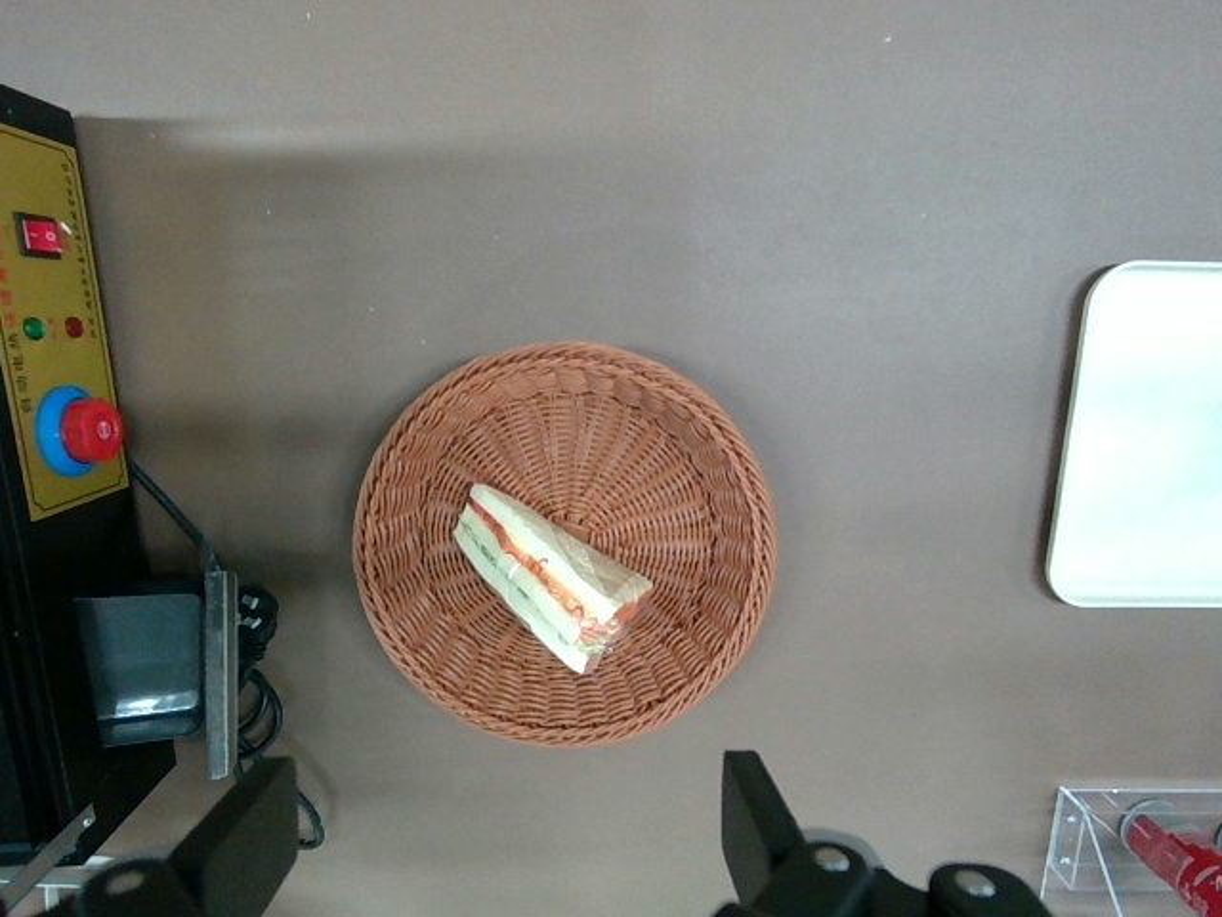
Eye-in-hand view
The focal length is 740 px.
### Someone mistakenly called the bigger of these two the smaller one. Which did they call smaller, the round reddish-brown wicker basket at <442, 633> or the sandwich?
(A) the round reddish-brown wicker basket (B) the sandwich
A

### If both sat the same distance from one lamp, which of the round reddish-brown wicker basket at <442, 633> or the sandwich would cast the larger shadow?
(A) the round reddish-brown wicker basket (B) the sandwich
A

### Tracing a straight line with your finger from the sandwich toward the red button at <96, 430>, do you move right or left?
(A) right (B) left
B

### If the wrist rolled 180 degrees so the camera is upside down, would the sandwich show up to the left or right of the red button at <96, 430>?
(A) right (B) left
B

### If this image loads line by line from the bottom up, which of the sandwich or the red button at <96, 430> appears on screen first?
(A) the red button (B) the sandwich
B

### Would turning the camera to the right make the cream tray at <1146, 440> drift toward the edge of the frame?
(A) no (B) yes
A

